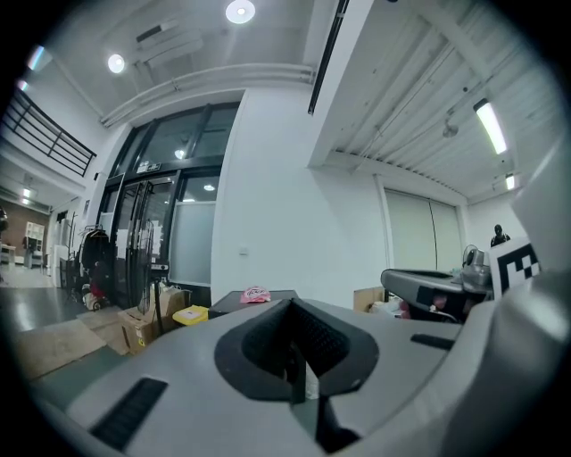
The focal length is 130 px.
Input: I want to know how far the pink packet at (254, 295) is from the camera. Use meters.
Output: 0.91 meters
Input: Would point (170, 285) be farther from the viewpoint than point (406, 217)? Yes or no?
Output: no
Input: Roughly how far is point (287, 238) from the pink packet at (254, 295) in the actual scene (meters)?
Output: 0.77 meters
